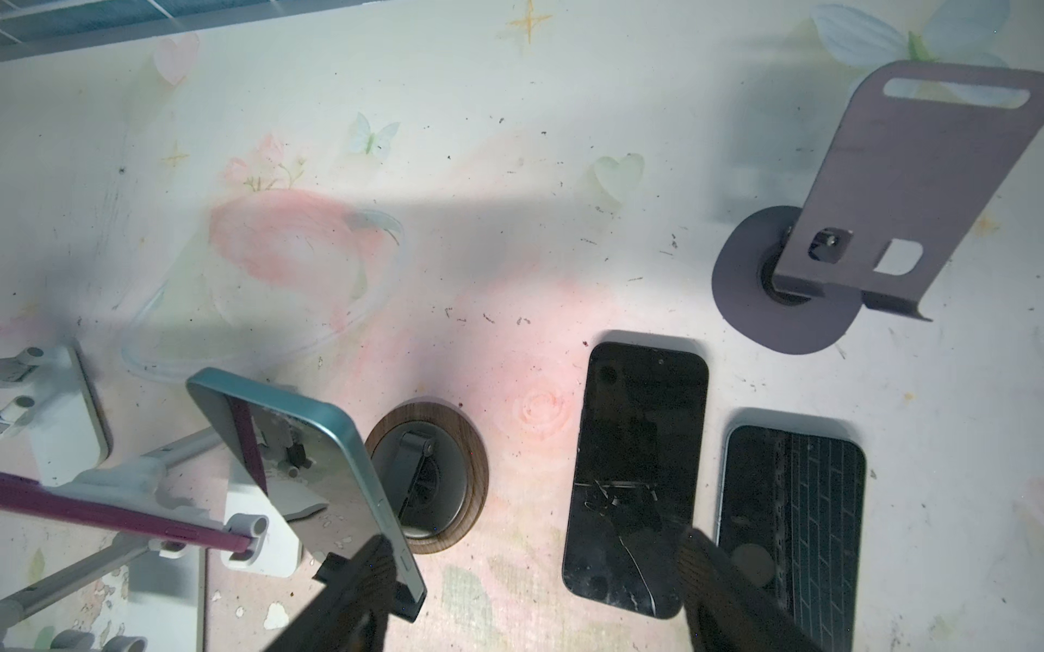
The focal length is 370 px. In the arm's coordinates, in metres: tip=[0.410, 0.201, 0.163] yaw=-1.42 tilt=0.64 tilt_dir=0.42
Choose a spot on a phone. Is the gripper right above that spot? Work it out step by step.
Phone: at (632, 501)
Going straight down, the gripper lands at: (573, 458)
Error right in the image ≈ 0.036 m
Error up in the image ≈ -0.023 m
Image right, in the arm's axes = (cos(yaw), sin(yaw)) = (cos(-1.42), sin(-1.42)) = (0.150, -0.989)
Image up, in the arm's axes = (-sin(yaw), cos(yaw)) = (0.989, 0.150)
Move = error right · image right + error up · image up = 0.036 · (0.150, -0.989) + (-0.023) · (0.989, 0.150) = (-0.017, -0.039) m
Target = tip + move = (0.410, 0.201) + (-0.017, -0.039) = (0.393, 0.162) m
Length of the move = √((-0.017)² + (-0.039)²) = 0.043 m
Lined up (within 0.02 m)? 0.043 ≥ 0.02, so no
